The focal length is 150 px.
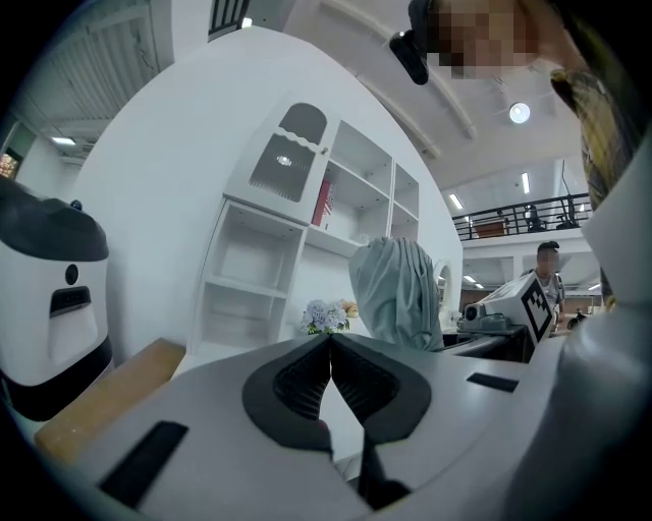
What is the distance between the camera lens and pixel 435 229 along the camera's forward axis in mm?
1503

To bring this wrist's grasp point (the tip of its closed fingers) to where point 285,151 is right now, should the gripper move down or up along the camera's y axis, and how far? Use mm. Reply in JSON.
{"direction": "up", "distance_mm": 449}

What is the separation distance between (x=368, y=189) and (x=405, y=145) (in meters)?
1.32

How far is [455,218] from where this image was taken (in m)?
3.85

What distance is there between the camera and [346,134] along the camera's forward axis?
2.363 feet

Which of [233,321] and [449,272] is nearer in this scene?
[233,321]

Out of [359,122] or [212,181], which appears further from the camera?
[359,122]

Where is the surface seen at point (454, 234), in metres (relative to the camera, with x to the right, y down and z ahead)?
(1.866, -0.353, 1.855)

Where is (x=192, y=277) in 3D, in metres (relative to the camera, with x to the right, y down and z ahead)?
(-0.565, 0.079, 0.520)

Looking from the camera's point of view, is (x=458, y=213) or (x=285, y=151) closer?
(x=285, y=151)

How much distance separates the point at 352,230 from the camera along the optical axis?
36.26 inches

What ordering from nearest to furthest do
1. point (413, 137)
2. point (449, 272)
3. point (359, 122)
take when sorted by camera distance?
point (359, 122) < point (449, 272) < point (413, 137)

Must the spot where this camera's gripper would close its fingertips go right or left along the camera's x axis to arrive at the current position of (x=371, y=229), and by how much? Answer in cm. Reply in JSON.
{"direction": "right", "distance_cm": 23.7}

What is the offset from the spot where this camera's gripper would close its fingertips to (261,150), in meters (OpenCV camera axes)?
(-0.236, -0.431, 0.335)

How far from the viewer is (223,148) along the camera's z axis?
0.58 metres

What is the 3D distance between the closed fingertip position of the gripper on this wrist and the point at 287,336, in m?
0.71

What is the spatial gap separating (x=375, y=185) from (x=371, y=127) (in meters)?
0.76

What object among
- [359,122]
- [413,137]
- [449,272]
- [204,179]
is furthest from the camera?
[413,137]

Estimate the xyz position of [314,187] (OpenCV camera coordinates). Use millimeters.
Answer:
(-46, -259, 530)

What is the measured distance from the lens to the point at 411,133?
12.066ft

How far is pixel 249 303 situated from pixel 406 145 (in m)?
2.10

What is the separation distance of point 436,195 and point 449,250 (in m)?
0.73

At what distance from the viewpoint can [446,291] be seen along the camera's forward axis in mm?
1577

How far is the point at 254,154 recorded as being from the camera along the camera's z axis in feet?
1.42

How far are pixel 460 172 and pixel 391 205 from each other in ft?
16.62

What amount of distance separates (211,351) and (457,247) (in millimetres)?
2805

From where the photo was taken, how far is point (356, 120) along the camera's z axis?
3.342ft
